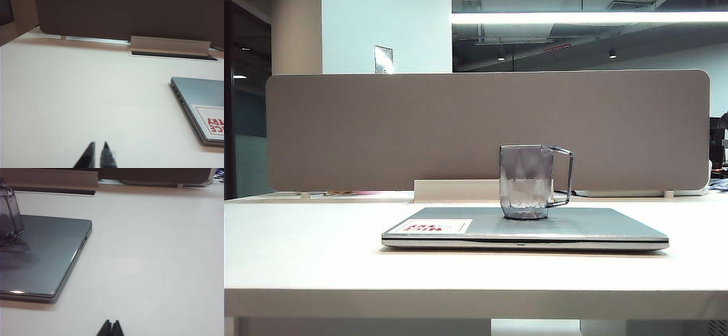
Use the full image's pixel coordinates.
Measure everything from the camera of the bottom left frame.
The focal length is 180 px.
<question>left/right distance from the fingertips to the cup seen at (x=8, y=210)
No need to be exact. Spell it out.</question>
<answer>Left by one hundred eighty-two millimetres.</answer>
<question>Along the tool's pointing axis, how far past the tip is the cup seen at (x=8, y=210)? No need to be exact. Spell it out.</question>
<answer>Two hundred nine millimetres.</answer>
